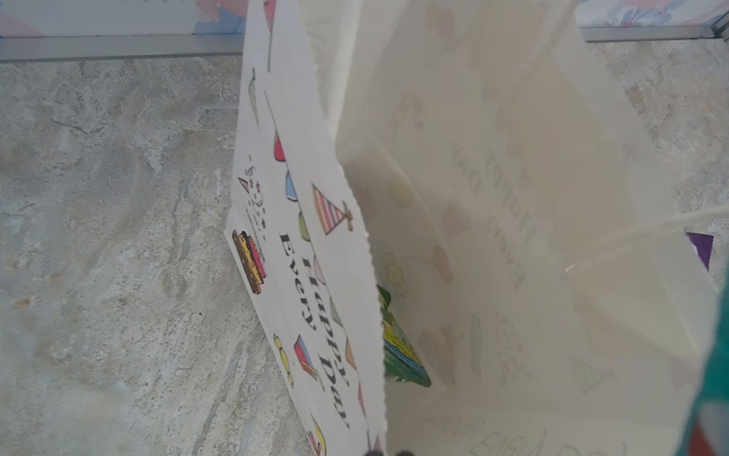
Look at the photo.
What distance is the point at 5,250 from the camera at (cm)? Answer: roughly 32.5 cm
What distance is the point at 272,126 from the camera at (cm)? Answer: roughly 13.5 cm
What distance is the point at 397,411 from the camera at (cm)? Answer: roughly 29.3 cm
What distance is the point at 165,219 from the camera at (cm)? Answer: roughly 35.6 cm
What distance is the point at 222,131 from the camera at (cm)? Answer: roughly 39.2 cm
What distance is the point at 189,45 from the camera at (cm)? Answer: roughly 42.4 cm
